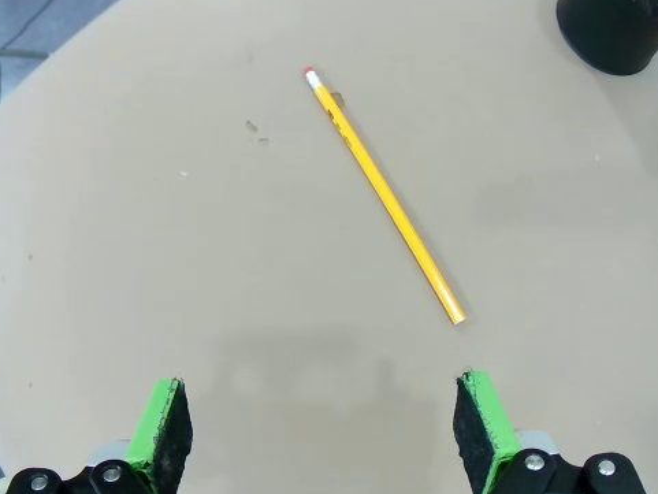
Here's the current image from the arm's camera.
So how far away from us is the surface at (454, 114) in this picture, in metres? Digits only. 0.300
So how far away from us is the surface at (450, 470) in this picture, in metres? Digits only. 0.271
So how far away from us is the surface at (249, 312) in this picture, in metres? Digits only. 0.297
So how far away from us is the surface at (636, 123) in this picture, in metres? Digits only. 0.285
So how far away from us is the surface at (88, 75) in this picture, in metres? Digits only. 0.335
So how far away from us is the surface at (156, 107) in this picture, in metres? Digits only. 0.323
